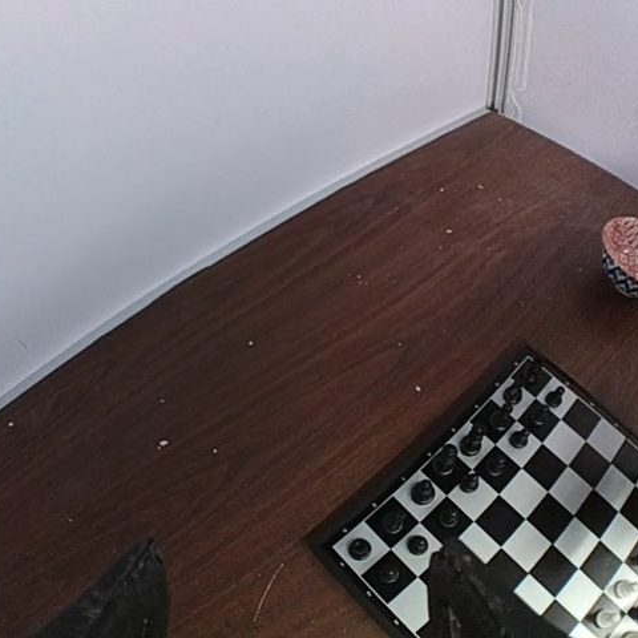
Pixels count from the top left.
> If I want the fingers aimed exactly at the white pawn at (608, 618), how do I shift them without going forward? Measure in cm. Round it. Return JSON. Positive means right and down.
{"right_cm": 24, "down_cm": 22}
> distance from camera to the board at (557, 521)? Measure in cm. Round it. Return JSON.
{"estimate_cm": 30}
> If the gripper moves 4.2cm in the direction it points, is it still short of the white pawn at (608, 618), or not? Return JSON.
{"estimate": true}
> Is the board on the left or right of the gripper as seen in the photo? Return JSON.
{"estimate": "right"}
